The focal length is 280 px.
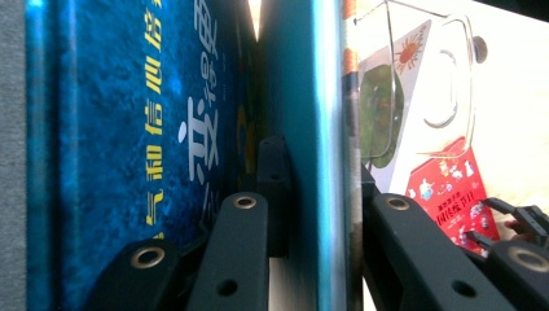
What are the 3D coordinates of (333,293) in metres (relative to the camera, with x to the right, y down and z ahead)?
(0.014, 0.032, 0.065)

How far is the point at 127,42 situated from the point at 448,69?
30.5 cm

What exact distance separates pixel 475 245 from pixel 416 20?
0.393 m

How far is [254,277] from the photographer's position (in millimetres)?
52

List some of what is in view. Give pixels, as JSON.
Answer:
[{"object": "teal cover", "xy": [311, 149]}, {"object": "dark blue cover", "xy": [130, 141]}]

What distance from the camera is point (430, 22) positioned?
26.7cm

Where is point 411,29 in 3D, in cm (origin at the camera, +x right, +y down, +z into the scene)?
(14.6, -13.5, 29.9)

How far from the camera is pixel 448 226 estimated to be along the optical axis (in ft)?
1.458

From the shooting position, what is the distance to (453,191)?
1.477 ft

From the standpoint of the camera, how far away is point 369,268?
0.073m

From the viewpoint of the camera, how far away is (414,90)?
0.256 meters

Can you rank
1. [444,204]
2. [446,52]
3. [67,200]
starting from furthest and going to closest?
[444,204] → [446,52] → [67,200]

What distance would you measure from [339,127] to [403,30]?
29.6 centimetres

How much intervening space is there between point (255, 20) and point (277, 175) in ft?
1.004

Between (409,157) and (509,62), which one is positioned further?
(509,62)

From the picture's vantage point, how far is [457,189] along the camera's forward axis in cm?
45.4

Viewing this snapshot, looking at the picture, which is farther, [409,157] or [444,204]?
[444,204]

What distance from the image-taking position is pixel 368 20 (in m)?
0.276
